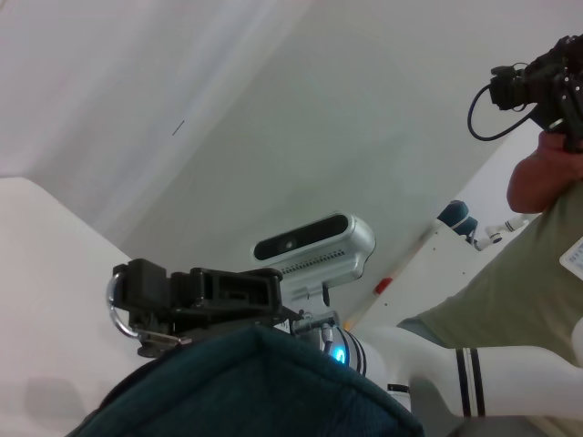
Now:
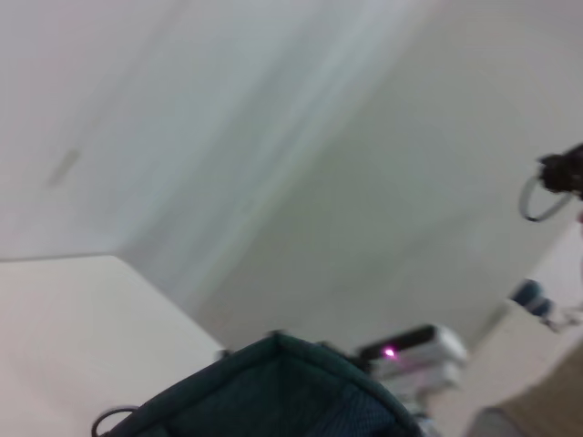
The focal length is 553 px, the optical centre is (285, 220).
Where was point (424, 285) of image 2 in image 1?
[356, 207]
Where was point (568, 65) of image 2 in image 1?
out of view
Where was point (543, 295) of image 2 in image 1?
[470, 215]
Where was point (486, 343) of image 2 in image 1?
[414, 261]
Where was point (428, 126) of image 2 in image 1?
[364, 43]
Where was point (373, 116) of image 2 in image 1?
[307, 31]
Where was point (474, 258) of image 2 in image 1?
[405, 179]
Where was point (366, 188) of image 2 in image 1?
[300, 108]
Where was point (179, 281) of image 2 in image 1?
[104, 205]
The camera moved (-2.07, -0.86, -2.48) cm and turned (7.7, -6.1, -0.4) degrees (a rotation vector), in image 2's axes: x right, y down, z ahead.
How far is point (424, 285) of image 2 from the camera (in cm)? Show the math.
Match in image 1: (356, 207)
Lens distortion: small
Without the rotation = (356, 207) rotated by (-7.7, 6.1, 0.4) degrees = (417, 283)
Disparity in x = 417 − 424 = -7 px, too small to triangulate
Depth ≈ 154.5 cm
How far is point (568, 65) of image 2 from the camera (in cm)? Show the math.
Match in image 1: out of view, so can't triangulate
Depth ≈ 146.3 cm
